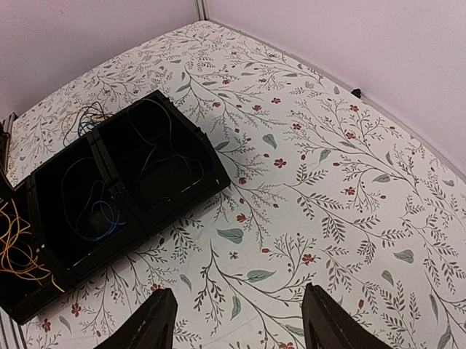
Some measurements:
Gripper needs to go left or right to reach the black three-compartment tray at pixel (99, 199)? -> Left.
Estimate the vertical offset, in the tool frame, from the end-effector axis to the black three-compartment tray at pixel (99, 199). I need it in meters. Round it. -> You'd move 0.09 m down.
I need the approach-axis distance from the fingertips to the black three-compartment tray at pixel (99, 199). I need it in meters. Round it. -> Still 0.23 m.
